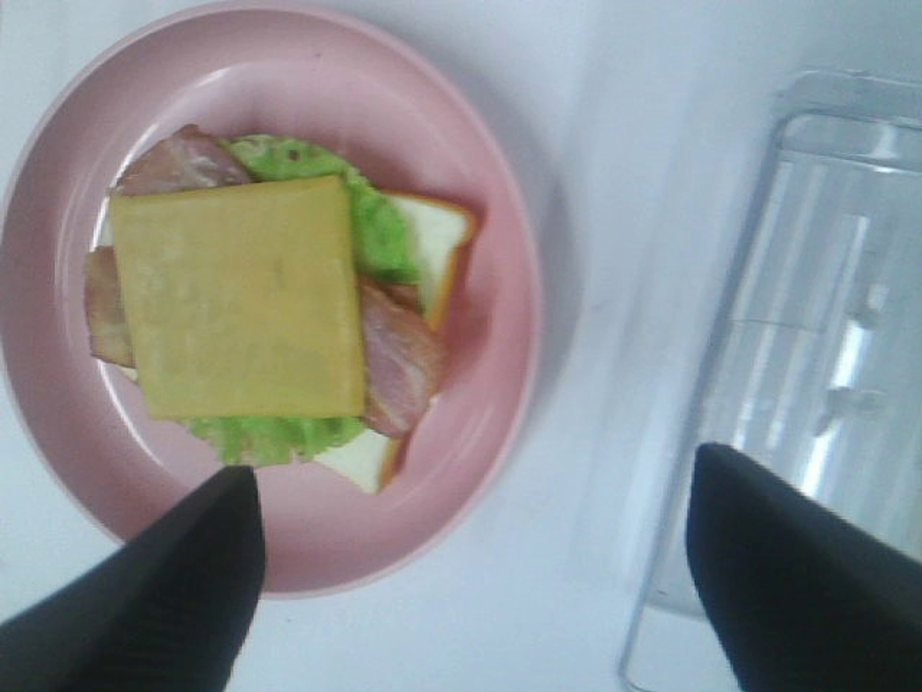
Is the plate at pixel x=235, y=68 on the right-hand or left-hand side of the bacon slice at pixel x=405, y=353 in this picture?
Left
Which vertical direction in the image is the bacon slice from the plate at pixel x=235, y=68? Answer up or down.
Down
